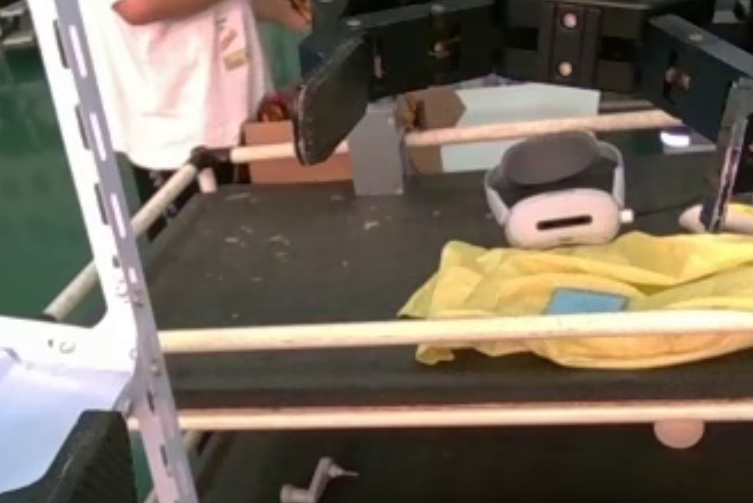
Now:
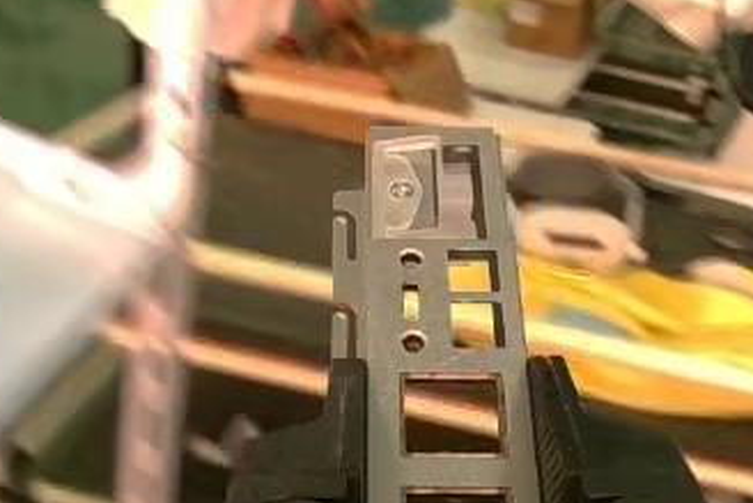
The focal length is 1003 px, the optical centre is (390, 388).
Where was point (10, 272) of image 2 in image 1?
[13, 433]
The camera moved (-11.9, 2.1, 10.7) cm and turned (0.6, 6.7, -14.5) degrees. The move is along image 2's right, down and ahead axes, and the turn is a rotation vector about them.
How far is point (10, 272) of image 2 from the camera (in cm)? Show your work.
Match in image 1: (13, 433)
Lens distortion: small
Corrected for the turn = (13, 433) rotated by (-0.6, -6.7, 14.5) degrees = (-127, 330)
Parallax in x = -127 − 10 = -137 px
Pixels from centre = -127 − 390 = -517 px
Depth = (focal length × move right − pixels from centre × move ahead) / parallax = (1003 × (-11.9) − (-517) × 10.7) / (-137) = (-11935.7 − (-5531.9)) / (-137) = -6403.8 / (-137) = 46.7 cm
